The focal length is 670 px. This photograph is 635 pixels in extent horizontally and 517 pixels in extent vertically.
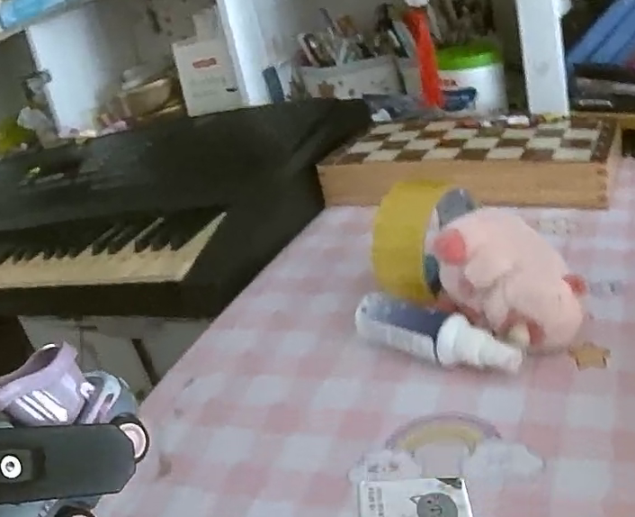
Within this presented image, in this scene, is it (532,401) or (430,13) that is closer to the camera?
(532,401)

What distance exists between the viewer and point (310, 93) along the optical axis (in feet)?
3.259

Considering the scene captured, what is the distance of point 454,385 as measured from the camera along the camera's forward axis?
397 mm

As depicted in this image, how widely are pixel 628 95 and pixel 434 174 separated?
260 mm

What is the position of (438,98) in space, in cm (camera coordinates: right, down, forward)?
(13.4, -19.0, 76.4)

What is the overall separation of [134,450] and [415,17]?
2.167 feet

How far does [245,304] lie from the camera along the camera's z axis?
55.8cm

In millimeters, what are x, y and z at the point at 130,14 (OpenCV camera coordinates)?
(-371, -486, 1226)

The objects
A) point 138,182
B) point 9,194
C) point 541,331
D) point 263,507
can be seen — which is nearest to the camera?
point 263,507

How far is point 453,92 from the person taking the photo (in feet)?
2.594

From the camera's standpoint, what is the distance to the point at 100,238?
0.765 meters

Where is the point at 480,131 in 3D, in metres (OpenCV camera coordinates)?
(0.163, -0.136, 0.677)

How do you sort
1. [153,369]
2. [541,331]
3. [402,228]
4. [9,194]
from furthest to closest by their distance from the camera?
[153,369] → [9,194] → [402,228] → [541,331]

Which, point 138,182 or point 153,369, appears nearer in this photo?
point 138,182

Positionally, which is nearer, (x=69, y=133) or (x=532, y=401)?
(x=532, y=401)

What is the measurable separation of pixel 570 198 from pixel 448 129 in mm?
179

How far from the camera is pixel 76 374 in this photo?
177mm

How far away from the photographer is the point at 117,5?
3.951 feet

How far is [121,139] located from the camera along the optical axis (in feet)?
3.264

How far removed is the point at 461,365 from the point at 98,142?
80.2 centimetres

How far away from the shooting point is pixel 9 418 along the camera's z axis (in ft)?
0.533

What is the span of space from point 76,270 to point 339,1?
60.2 cm

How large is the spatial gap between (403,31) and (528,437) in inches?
28.22
